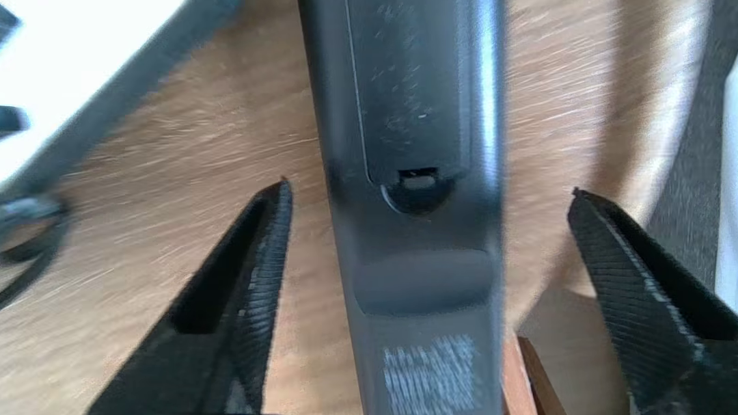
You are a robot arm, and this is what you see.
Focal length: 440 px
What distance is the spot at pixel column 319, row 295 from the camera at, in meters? 0.148 m.
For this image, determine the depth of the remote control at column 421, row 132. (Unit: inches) 3.7 in.
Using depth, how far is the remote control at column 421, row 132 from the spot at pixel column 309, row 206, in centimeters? 5.4 cm.
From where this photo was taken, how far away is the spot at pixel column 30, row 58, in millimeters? 86 mm.
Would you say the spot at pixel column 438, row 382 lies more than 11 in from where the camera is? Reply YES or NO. NO.
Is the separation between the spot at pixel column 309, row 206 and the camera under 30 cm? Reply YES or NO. YES.
